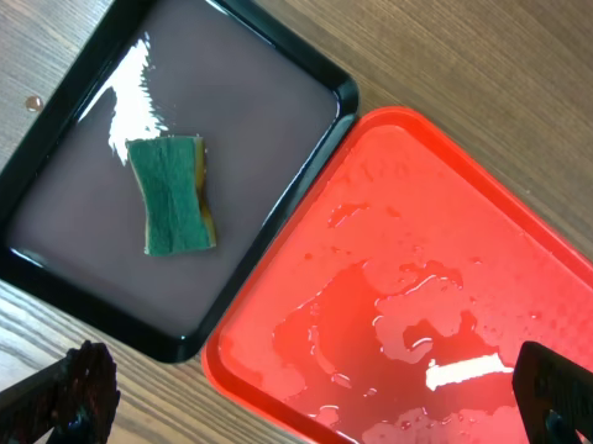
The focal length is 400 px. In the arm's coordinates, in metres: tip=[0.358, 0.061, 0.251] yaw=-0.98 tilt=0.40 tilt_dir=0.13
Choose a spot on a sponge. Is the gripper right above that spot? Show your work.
Sponge: pixel (168, 158)
Spot straight below the gripper: (259, 231)
Error right in the image ≈ -0.069 m
Error up in the image ≈ 0.060 m
Image right, in the arm's axes = (cos(yaw), sin(yaw)) = (cos(-0.98), sin(-0.98)) = (0.557, -0.830)
Image up, in the arm's axes = (-sin(yaw), cos(yaw)) = (0.830, 0.557)
Move = error right × image right + error up × image up = -0.069 × (0.557, -0.830) + 0.060 × (0.830, 0.557) = (0.011, 0.091) m
Goal = tip + move = (0.358, 0.061) + (0.011, 0.091) = (0.369, 0.152) m
Distance to move = √(0.011² + 0.091²) = 0.092 m
Lined up (within 0.02 m)? 0.092 ≥ 0.02, so no
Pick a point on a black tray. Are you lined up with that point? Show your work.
Black tray: pixel (168, 347)
Spot straight below the gripper: (259, 231)
Error right in the image ≈ -0.078 m
Error up in the image ≈ -0.096 m
Image right, in the arm's axes = (cos(yaw), sin(yaw)) = (cos(-0.98), sin(-0.98)) = (0.557, -0.830)
Image up, in the arm's axes = (-sin(yaw), cos(yaw)) = (0.830, 0.557)
Move = error right × image right + error up × image up = -0.078 × (0.557, -0.830) + (-0.096) × (0.830, 0.557) = (-0.123, 0.011) m
Goal = tip + move = (0.358, 0.061) + (-0.123, 0.011) = (0.235, 0.072) m
Distance to move = √((-0.123)² + 0.011²) = 0.123 m
Lined up (within 0.02 m)? 0.123 ≥ 0.02, so no
